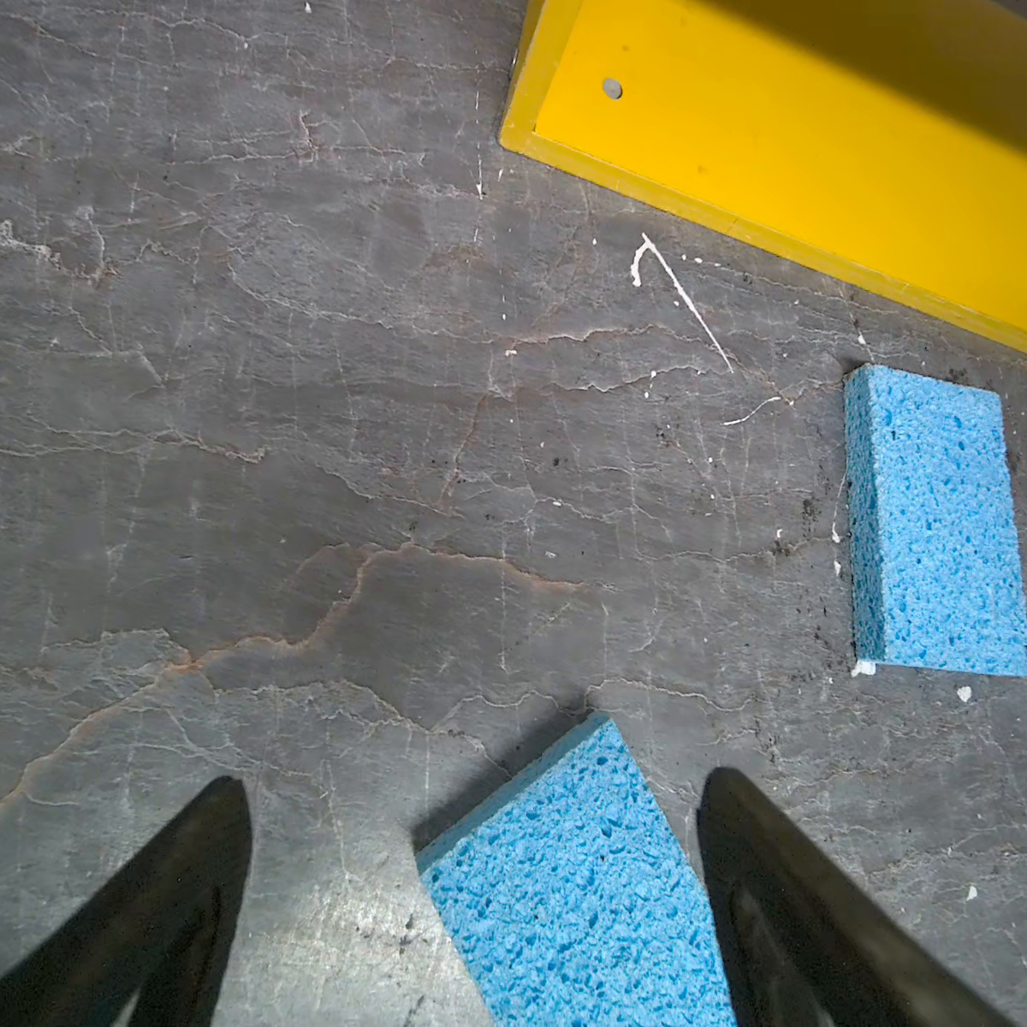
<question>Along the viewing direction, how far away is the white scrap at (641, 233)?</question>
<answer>It's roughly 256 mm from the lens.</answer>
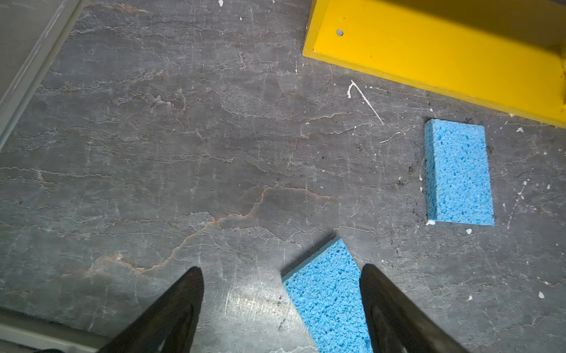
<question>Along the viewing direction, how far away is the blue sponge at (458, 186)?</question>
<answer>It's roughly 243 mm from the lens.</answer>
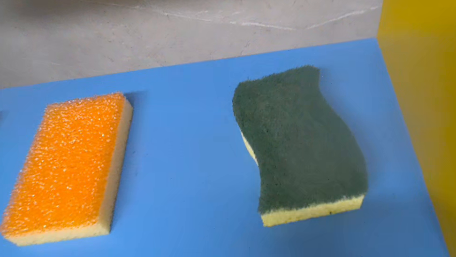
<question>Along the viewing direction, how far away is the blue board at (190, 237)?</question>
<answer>It's roughly 210 mm from the lens.</answer>
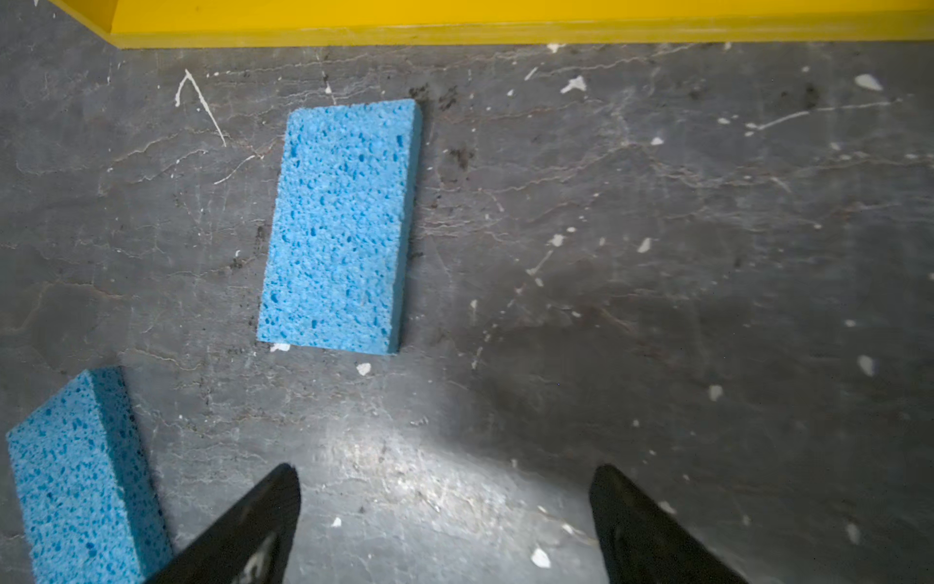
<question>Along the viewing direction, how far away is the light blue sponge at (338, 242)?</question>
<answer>It's roughly 167 mm from the lens.</answer>
